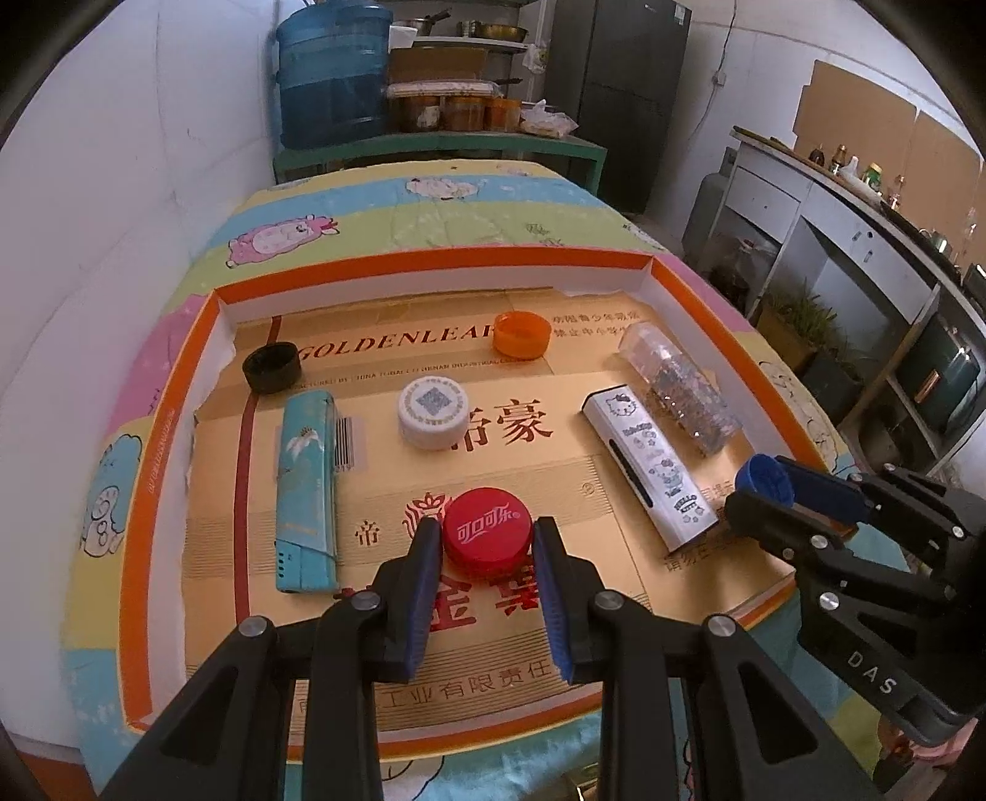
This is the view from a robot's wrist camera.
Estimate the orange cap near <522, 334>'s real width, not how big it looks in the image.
2.9 centimetres
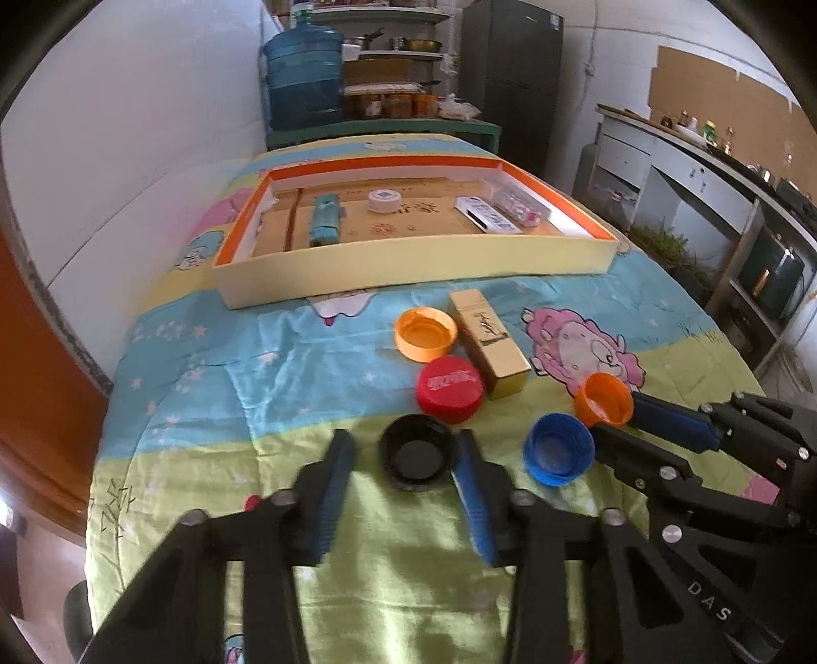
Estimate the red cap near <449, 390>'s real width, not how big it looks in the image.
2.9 centimetres
